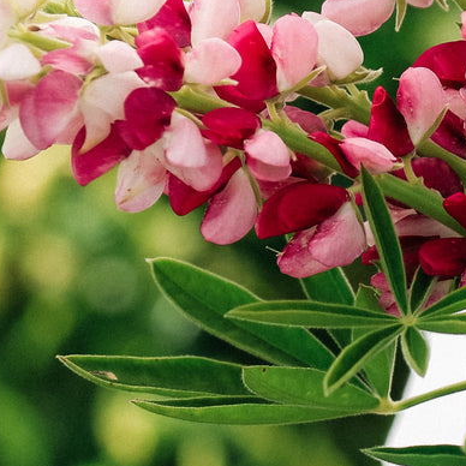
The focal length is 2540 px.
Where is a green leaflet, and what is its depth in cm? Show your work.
Position in the image: (160, 376)
Opposite edges: (61, 364), (244, 386)
Size in the image = √((244 - 61)² + (386 - 364)²) = 184 px
Physical size ≈ 2.4 cm
Distance from the camera = focal length × physical size / size in the image = 2540 × 2.4 / 184 = 33.1 cm
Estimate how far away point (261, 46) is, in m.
0.311
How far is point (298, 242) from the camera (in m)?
0.319
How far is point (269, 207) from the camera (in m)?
0.316
